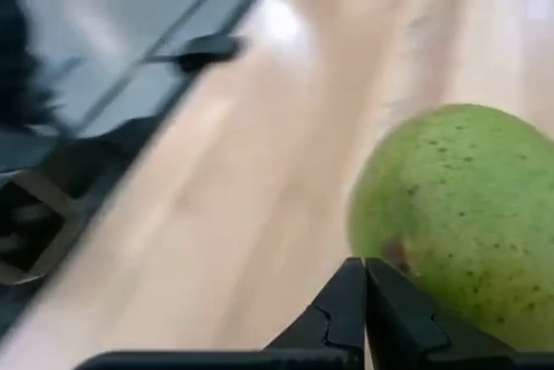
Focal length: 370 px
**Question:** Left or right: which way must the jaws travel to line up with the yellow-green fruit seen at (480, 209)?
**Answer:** I'd say right.

